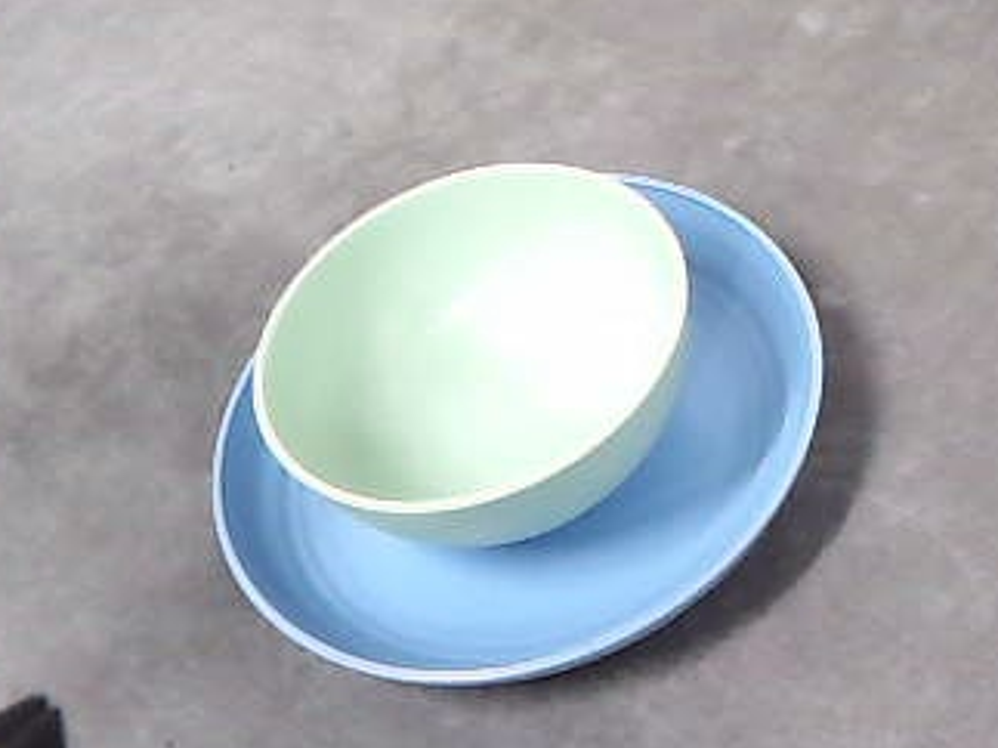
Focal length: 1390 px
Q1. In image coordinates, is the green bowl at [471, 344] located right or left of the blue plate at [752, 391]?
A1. left

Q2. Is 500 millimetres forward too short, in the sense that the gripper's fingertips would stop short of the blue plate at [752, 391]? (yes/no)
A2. no

